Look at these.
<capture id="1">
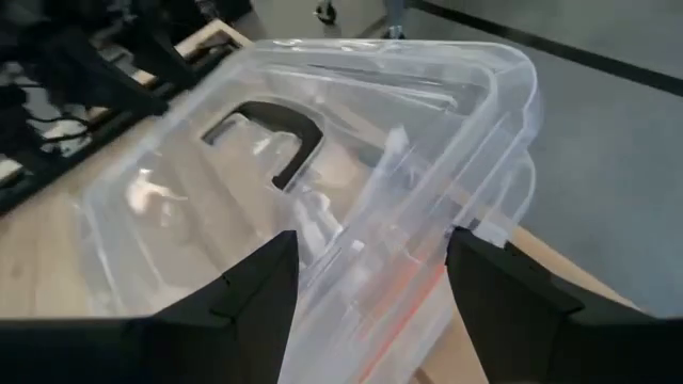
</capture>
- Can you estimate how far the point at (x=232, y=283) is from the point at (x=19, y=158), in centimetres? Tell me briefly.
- Estimated: 67.2 centimeters.
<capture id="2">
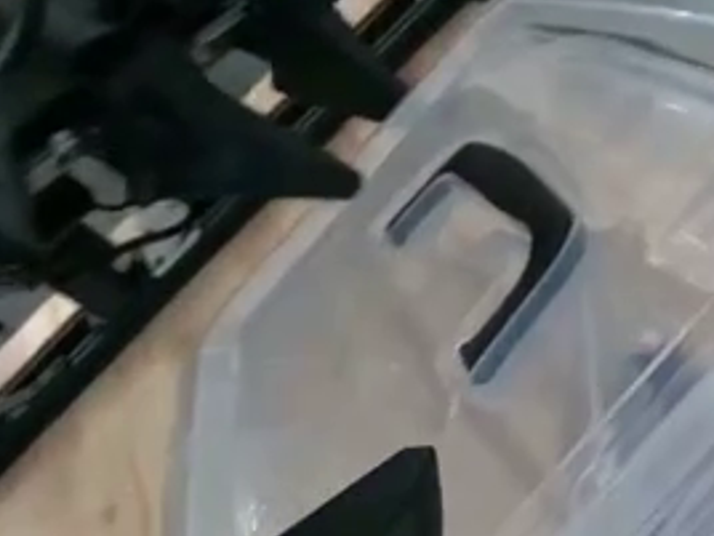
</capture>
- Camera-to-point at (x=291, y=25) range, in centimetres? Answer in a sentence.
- The camera is 34.6 centimeters from the point at (x=291, y=25).
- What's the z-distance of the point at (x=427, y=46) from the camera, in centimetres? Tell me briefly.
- Close to 69.8 centimeters.
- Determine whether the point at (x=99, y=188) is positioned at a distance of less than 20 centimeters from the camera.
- no
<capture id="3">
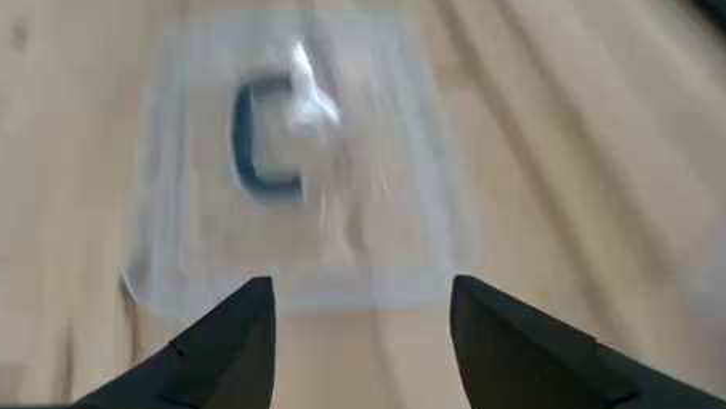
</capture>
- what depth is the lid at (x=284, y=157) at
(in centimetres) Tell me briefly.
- Close to 34.0 centimeters.
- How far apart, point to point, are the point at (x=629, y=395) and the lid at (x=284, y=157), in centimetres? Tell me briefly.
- Estimated: 29.4 centimeters.
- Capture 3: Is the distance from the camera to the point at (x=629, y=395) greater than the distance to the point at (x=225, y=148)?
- no
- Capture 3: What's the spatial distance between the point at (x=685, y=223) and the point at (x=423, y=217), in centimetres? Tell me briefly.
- Close to 15.6 centimeters.
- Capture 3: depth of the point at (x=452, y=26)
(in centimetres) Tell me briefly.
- Somewhere near 43.5 centimeters.
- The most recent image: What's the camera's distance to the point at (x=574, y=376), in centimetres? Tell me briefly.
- 6.7 centimeters, roughly.
